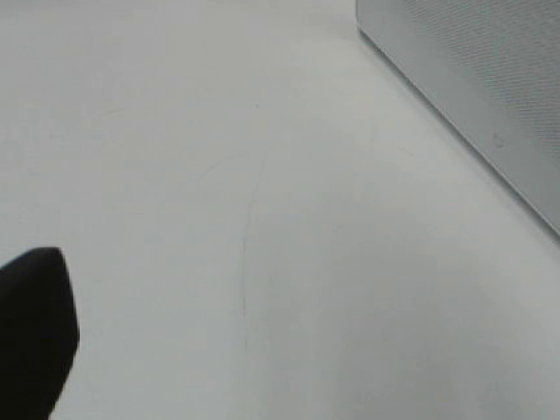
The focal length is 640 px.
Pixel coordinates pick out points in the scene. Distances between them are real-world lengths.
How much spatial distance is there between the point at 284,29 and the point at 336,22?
1.80 inches

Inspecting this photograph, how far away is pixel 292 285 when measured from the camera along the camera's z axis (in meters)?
0.401

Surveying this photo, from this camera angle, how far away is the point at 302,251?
415 mm

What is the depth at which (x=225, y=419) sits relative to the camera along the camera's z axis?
0.361 meters

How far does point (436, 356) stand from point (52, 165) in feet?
0.964

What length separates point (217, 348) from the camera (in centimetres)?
38.4

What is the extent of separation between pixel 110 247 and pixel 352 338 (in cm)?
16.6

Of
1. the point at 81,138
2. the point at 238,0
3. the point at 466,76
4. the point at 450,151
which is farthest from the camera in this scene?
the point at 238,0

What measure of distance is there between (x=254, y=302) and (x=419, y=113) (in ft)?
0.628

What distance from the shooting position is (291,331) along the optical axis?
38.5 centimetres

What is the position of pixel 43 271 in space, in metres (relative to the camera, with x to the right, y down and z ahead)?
(-0.039, 0.010, 0.115)

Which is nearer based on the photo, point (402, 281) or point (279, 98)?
point (402, 281)

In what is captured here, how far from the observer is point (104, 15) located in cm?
57.5

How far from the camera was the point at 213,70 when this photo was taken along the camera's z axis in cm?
52.2

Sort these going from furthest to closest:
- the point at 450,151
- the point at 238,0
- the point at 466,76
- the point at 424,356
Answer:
1. the point at 238,0
2. the point at 450,151
3. the point at 466,76
4. the point at 424,356

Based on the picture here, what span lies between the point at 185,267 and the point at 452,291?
165mm

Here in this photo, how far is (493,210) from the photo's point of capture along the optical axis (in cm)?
41.9

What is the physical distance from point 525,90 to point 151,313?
255 mm

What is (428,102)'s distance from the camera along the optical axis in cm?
48.1

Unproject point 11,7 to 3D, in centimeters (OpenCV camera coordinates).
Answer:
(-24.2, -18.4, 59.2)

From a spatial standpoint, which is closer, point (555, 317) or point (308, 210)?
point (555, 317)

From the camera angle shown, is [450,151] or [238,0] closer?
[450,151]

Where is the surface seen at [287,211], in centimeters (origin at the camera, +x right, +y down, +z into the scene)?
(0.5, 0.1, 43.4)
